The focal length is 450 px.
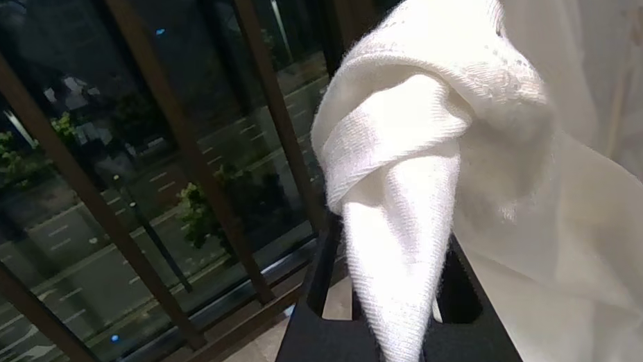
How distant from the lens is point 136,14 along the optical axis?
0.526 metres

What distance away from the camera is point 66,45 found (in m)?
0.501

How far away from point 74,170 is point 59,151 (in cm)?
2.8

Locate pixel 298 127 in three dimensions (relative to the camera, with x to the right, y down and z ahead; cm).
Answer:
(-3.5, -8.1, 69.6)

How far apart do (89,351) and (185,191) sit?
0.262 metres

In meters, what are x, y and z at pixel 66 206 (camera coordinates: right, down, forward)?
(-0.310, 0.031, 0.558)

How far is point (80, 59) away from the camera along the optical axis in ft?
1.679

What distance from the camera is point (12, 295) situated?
547 mm

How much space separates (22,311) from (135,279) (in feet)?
0.443

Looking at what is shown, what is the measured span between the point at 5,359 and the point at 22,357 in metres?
0.018

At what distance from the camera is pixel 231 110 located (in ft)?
2.076

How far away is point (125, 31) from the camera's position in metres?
0.511

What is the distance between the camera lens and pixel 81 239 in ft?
1.911

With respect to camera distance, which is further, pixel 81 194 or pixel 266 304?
pixel 266 304

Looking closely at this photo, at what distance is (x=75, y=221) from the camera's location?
0.570 metres

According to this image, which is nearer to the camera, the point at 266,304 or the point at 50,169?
the point at 50,169

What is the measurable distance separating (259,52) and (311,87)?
113mm

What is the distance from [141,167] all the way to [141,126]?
2.13 inches

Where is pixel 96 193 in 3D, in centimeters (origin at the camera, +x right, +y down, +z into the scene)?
(-27.2, 1.5, 55.6)

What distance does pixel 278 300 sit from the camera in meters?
0.762
